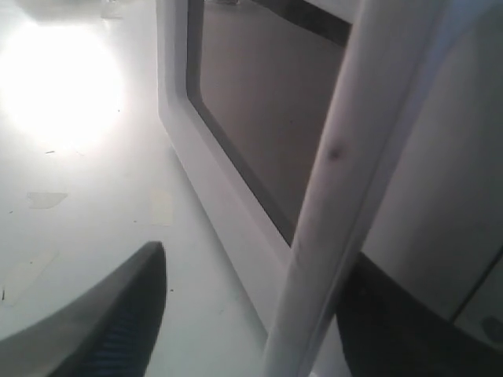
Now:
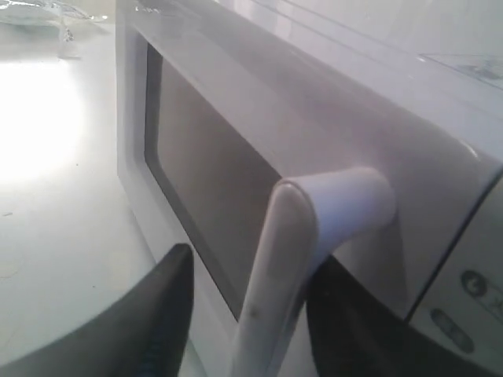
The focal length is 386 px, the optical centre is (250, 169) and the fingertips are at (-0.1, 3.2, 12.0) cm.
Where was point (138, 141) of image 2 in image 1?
[180, 73]
